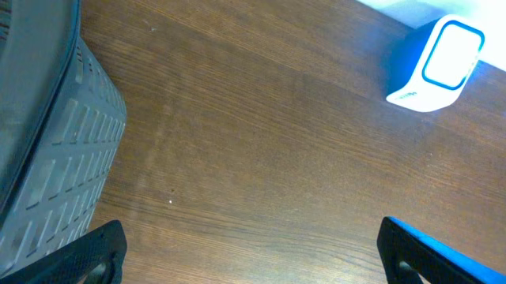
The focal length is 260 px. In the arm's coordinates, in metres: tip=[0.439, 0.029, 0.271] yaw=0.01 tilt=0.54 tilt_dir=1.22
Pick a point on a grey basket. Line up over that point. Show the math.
Grey basket: at (58, 184)
Going straight down, the gripper lands at: (212, 174)
Gap right in the picture ≈ -0.109 m
Gap up in the picture ≈ 0.008 m (measured in the arm's xy plane; from this camera angle, the point appears below the landing spot)
Picture right, in the arm's axes = (cos(yaw), sin(yaw)) = (cos(0.01), sin(0.01)) = (1.000, 0.010)
Picture up, in the arm's axes = (-sin(yaw), cos(yaw)) = (-0.010, 1.000)
Move = gap right × picture right + gap up × picture up = -0.109 × (1.000, 0.010) + 0.008 × (-0.010, 1.000) = (-0.109, 0.007) m
Target = tip + move = (0.439, 0.029) + (-0.109, 0.007) = (0.330, 0.036) m
Length of the move = √((-0.109)² + 0.007²) = 0.109 m
Lined up already (within 0.02 m)? 0.109 ≥ 0.02, so no
